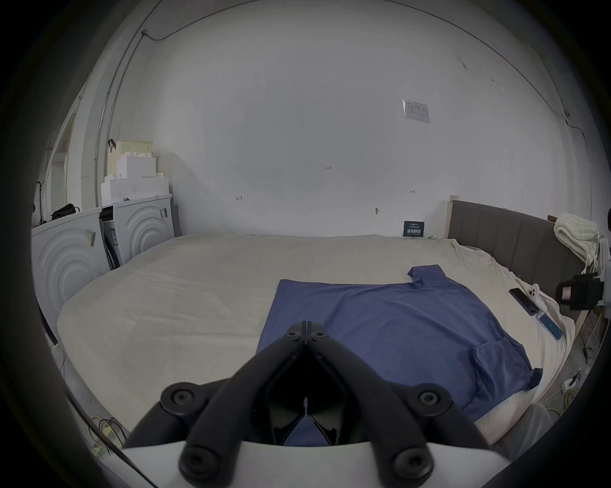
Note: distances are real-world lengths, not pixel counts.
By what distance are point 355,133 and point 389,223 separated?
66.5cm

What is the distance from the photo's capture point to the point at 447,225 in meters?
1.069

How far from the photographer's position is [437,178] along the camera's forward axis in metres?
1.049

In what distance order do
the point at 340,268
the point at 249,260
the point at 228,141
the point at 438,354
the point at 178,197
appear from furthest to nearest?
the point at 178,197 → the point at 228,141 → the point at 249,260 → the point at 340,268 → the point at 438,354

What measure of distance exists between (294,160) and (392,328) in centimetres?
111.5

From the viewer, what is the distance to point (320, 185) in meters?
1.159

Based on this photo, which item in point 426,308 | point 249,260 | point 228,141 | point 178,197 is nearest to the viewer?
point 426,308

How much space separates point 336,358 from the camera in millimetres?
70

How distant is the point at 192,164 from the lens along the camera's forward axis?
3.863ft

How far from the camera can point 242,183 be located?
119.6 cm

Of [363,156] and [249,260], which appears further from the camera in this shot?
[363,156]

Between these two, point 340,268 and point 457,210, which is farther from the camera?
point 457,210

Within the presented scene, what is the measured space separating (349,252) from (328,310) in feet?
1.578

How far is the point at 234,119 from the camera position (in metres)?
1.054

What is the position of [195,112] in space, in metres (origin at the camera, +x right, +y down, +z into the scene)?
(-0.922, -1.101, 1.040)

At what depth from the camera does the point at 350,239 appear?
107.8cm

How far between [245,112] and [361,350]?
4.860 feet

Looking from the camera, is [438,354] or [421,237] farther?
[421,237]

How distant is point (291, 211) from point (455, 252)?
1.067 m

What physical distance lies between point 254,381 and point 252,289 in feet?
1.661

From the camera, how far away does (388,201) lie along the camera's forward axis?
3.756 feet

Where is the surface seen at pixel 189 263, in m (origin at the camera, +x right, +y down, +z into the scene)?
(-0.514, 0.085, 0.685)

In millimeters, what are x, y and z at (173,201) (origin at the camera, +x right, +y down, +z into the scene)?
(-1171, -380, 1281)
